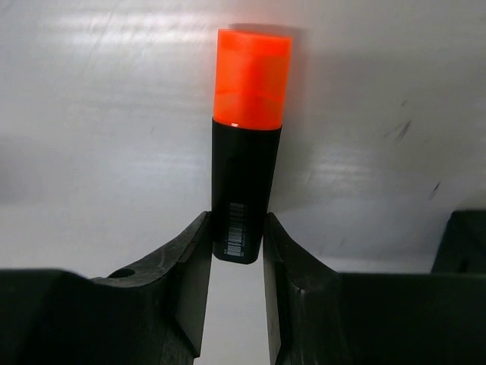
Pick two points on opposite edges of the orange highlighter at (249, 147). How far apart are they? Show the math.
Actual size: about 2.6 cm
Endpoints: (211, 143), (276, 151)
Size in the image = sqrt((276 - 211)^2 + (151 - 143)^2) = 65 px
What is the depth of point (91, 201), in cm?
16.0
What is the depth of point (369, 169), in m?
0.136
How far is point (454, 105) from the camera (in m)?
0.117
